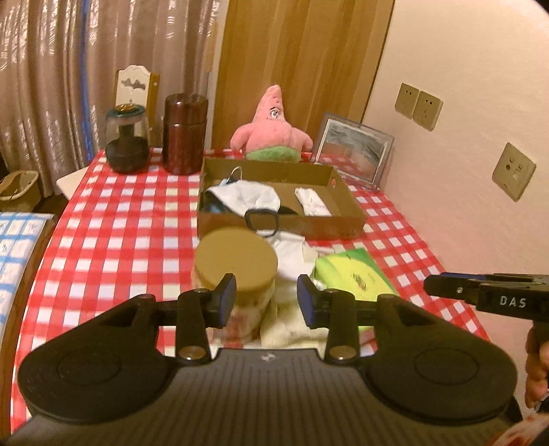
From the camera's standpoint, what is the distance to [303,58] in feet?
2.11

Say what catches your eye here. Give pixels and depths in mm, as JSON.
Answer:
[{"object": "cardboard box", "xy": [347, 196], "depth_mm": 586}, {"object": "white garment", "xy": [244, 197], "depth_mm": 463}, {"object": "folded white cloth", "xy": [311, 202], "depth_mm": 580}]

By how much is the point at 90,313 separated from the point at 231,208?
11.52 inches

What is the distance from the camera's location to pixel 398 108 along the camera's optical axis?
2.104ft

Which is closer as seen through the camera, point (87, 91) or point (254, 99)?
point (254, 99)

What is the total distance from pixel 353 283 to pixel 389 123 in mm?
585

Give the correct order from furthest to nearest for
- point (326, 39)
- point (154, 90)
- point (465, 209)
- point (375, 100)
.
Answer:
point (154, 90) → point (375, 100) → point (326, 39) → point (465, 209)

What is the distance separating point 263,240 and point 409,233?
0.47 meters

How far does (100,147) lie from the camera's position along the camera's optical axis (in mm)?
1388

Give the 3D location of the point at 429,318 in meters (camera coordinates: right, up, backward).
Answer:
(0.056, -0.035, -0.072)

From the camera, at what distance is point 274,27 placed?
56.7 centimetres

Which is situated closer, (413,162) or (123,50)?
(413,162)

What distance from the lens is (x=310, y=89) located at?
0.71 metres

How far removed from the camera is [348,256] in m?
0.38

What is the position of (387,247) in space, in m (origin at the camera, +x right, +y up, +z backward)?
(0.273, -0.070, -0.536)

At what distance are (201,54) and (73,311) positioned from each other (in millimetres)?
1465

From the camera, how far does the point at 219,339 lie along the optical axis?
31.0 cm

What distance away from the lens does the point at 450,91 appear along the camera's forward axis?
45.4 cm
